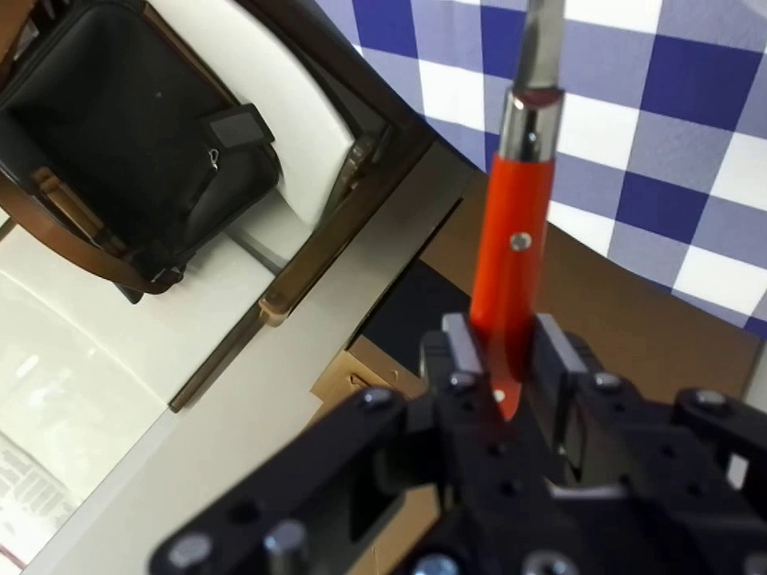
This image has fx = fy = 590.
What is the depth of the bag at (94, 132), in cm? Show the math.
Physical size: about 33.4 cm
Opposite edges: (11, 218), (182, 43)
Size in the image = sqrt((182 - 11)^2 + (218 - 43)^2) = 245 px
Distance = focal length * physical size / size in the image = 590 * 33.4 / 245 = 80.4 cm
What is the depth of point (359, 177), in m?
0.770
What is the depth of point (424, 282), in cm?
85.0
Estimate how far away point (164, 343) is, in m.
1.043
